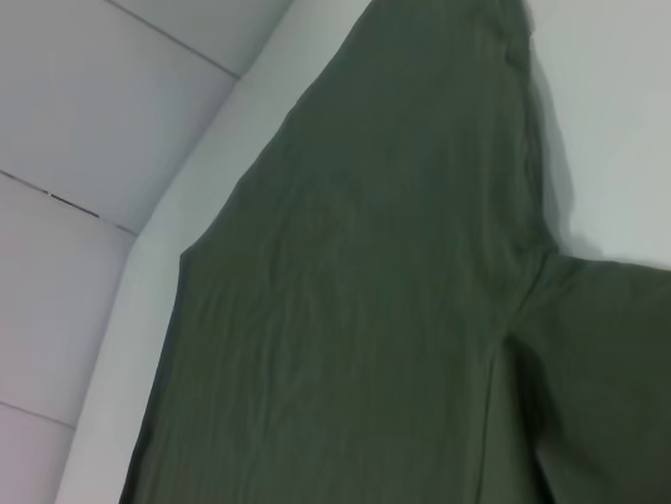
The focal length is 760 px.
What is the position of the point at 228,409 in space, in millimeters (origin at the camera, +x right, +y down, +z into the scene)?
(-78, 116, 558)

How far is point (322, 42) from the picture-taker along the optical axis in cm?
79.5

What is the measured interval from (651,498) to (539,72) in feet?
0.77

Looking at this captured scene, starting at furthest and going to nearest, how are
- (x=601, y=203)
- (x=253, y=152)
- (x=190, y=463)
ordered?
(x=253, y=152)
(x=190, y=463)
(x=601, y=203)

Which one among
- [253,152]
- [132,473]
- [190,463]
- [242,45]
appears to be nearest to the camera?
[190,463]

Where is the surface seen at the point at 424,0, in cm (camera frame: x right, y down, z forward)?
(6.7, -18.7, 57.4)

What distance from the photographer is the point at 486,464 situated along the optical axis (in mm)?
274

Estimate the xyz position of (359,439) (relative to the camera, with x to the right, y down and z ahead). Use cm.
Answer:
(1.2, 9.3, 37.4)

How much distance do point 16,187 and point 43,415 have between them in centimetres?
40.3

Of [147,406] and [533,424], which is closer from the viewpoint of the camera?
[533,424]

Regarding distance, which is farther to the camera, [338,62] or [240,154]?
[240,154]

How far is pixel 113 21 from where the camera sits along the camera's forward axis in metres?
1.07

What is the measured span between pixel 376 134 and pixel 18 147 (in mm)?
881

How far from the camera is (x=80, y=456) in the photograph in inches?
38.12

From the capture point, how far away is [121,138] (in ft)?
3.97

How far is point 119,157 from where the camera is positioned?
1.24m

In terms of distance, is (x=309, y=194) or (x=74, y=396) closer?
(x=309, y=194)

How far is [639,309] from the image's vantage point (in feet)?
0.84

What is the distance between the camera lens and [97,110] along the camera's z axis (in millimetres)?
1175

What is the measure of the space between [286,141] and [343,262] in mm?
288

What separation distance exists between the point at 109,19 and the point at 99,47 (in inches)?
1.94

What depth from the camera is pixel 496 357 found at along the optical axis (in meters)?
0.30

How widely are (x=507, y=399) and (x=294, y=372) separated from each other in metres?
0.22
